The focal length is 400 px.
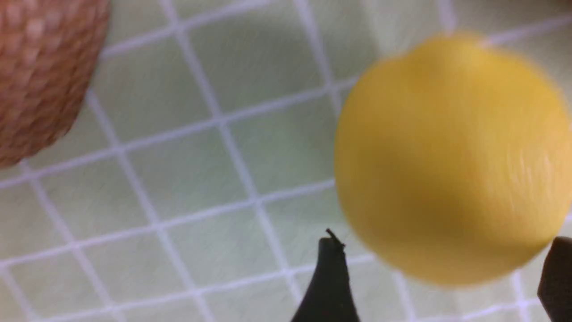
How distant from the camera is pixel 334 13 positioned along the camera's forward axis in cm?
14.5

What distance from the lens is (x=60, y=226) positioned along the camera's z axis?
18.2 centimetres

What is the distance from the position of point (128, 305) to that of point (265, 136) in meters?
0.108

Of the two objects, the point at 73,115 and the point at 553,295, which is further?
the point at 73,115

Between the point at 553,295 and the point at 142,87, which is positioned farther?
the point at 142,87

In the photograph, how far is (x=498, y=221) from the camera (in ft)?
0.341

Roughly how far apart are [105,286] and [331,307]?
15.0 centimetres

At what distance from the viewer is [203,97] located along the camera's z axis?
0.158 metres

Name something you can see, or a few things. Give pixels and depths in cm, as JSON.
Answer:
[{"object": "lemon", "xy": [451, 157], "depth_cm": 10.2}]

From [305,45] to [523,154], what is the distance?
0.083 m

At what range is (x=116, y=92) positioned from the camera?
16.0cm

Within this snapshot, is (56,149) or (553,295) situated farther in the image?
(56,149)

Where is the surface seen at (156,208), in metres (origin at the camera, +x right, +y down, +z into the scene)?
(-0.058, 0.019, 0.175)

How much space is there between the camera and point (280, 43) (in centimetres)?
15.0

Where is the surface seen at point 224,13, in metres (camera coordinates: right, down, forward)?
(-0.024, -0.056, 0.148)

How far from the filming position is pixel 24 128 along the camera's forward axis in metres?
0.144

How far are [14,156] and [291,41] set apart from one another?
4.38 inches

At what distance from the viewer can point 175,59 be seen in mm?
155
